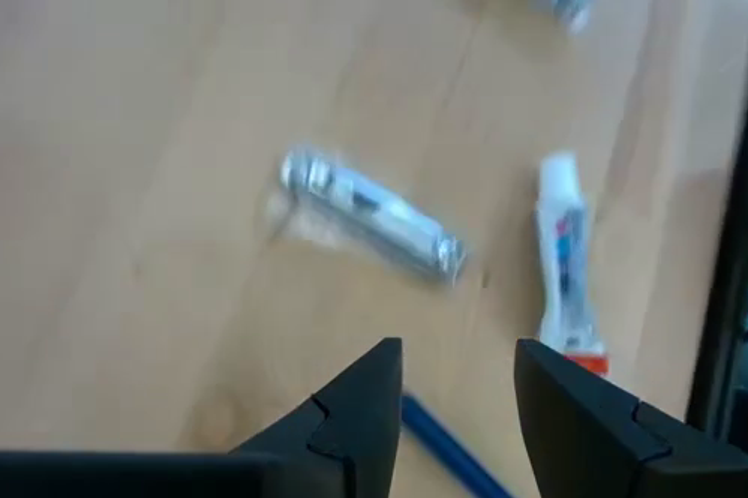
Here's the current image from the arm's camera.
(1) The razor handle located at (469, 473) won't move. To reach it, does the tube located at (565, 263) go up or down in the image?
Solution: down
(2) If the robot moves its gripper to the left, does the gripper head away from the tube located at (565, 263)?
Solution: yes
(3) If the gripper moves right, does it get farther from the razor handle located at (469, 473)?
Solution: no
